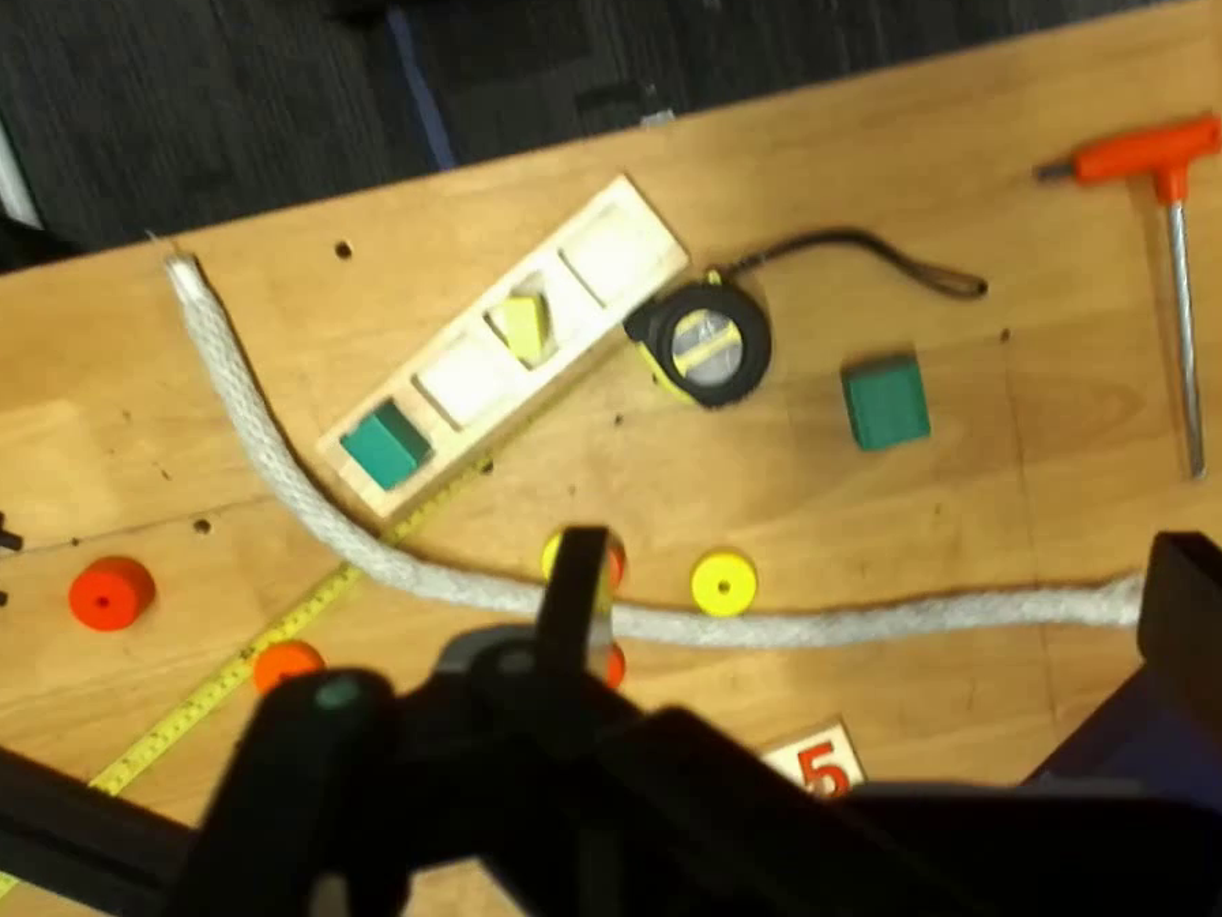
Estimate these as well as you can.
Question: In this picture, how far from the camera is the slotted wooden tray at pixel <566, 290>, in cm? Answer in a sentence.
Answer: The slotted wooden tray at pixel <566, 290> sits 52.1 cm from the camera.

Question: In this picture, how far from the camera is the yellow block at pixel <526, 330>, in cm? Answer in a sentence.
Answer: The distance from the camera to the yellow block at pixel <526, 330> is 50.8 cm.

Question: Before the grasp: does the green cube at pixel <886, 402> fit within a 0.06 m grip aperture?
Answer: Yes.

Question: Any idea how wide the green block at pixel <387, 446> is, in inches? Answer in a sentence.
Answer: The green block at pixel <387, 446> is approximately 1.4 in in width.

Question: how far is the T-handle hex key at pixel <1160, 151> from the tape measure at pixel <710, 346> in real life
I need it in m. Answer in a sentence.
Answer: The distance separating the tape measure at pixel <710, 346> and the T-handle hex key at pixel <1160, 151> is roughly 0.245 m.

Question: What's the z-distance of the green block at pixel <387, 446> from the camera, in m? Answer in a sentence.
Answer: The depth of the green block at pixel <387, 446> is 0.512 m.

